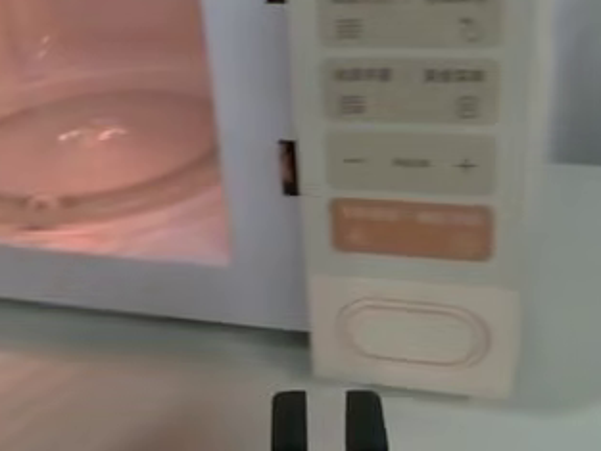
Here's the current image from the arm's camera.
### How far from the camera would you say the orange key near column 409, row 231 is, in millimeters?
275 millimeters

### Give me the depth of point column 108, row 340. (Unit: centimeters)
37.2 centimeters

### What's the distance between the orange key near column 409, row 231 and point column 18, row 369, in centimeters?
20.1 centimeters

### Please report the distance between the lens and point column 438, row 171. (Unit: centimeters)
26.0 centimeters

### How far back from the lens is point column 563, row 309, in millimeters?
374 millimeters

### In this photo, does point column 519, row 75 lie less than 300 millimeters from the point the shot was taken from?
Yes

